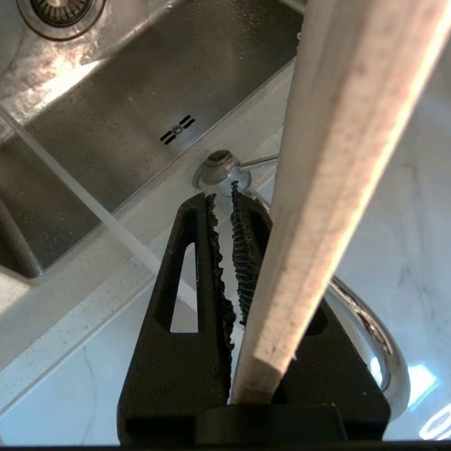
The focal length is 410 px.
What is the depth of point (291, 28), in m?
0.54
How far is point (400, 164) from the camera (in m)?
0.55
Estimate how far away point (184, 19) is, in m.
0.58
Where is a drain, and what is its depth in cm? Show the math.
Position in the image: (59, 13)
Endpoints: (22, 15), (98, 15)
Size in the image = 98 - 22 = 76 px
Real size: about 9.7 cm
Depth = focal length * real size / size in the image = 410 * 9.7 / 76 = 52.3 cm
